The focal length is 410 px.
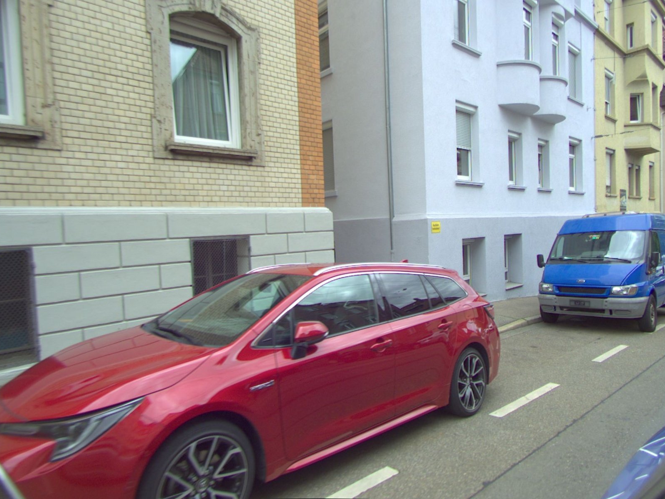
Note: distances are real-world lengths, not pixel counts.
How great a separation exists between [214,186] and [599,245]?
349 inches

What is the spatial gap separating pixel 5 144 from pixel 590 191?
18039mm

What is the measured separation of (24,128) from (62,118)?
0.43m

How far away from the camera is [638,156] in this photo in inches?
819

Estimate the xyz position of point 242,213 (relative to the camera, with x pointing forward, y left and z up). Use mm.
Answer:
(6017, 1320, 502)

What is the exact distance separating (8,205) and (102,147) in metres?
1.14

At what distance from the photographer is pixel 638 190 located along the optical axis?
68.2 feet

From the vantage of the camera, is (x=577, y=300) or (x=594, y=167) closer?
(x=577, y=300)

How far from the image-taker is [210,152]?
572 cm

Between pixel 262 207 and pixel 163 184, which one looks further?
pixel 262 207

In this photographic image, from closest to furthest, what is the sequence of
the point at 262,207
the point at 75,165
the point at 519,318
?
the point at 75,165, the point at 262,207, the point at 519,318

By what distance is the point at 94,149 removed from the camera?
4826 millimetres

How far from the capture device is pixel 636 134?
19.4m

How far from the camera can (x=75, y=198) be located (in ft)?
15.3

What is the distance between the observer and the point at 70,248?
15.0ft

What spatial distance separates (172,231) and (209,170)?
1.01 metres

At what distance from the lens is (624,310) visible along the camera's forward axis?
25.5ft

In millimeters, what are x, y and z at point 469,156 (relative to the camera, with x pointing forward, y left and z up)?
(10853, -3568, 2341)

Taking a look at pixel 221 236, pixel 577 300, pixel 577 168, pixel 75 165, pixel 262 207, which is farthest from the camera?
pixel 577 168

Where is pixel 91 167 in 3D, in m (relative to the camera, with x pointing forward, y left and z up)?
(4.78, 2.85, 0.93)

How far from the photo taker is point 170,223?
5331 mm

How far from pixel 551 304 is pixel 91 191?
8.52 m

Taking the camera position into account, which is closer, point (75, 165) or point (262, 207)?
point (75, 165)
